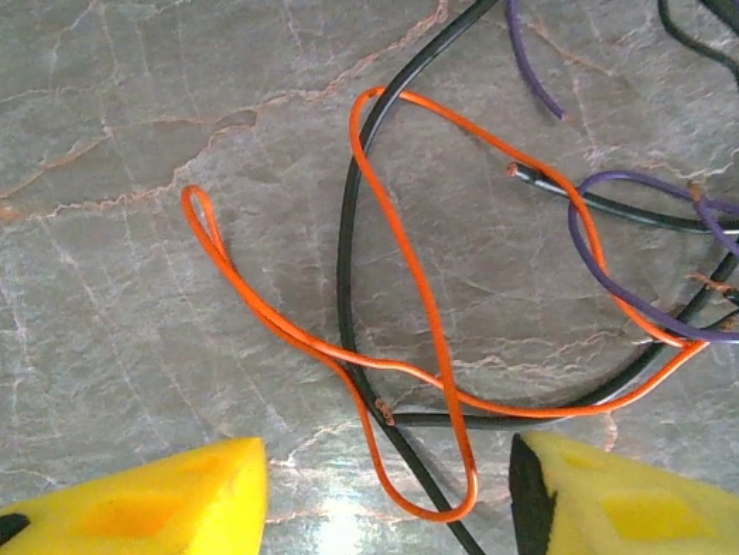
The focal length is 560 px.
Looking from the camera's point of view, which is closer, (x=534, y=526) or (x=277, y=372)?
(x=534, y=526)

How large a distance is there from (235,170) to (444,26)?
0.062 m

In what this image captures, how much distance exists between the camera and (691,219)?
0.438 feet

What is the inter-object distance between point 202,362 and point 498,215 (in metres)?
0.083

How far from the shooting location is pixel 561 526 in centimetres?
6.7

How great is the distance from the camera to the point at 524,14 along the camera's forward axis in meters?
0.130

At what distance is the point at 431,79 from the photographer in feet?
0.435

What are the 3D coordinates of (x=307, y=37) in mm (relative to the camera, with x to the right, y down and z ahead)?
(-15, -58, 132)

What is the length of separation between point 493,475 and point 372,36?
114mm

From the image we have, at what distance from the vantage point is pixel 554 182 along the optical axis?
13.2 cm

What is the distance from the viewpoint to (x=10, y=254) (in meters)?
0.140

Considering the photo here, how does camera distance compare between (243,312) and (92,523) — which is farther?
(243,312)

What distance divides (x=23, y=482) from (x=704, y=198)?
0.187 metres

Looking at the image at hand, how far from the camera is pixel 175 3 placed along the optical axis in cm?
13.2

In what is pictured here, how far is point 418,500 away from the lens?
0.144m

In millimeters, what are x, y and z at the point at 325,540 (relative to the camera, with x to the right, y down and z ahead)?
(-11, 68, 146)

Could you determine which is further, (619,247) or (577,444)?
(619,247)

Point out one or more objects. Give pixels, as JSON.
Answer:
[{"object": "orange wire", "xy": [413, 269]}, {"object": "black cable", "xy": [346, 240]}]
